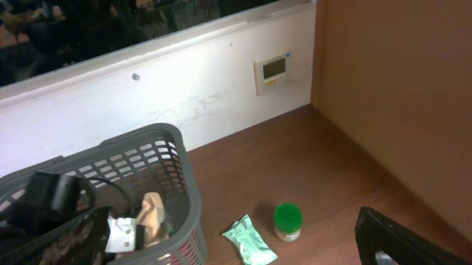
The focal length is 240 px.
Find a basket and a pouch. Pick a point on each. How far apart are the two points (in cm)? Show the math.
Basket: pixel (110, 146), depth ≈ 53.9 cm
Pouch: pixel (249, 241), depth ≈ 58.4 cm
Offset across the image ≈ 39.5 cm
Depth offset = 58.4 - 53.9 = 4.5 cm
Total distance = √(offset across the image² + depth offset²) = √(39.5² + 4.5²) = 39.8 cm
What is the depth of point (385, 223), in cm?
7.6
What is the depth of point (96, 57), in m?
0.610
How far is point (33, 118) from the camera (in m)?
0.599
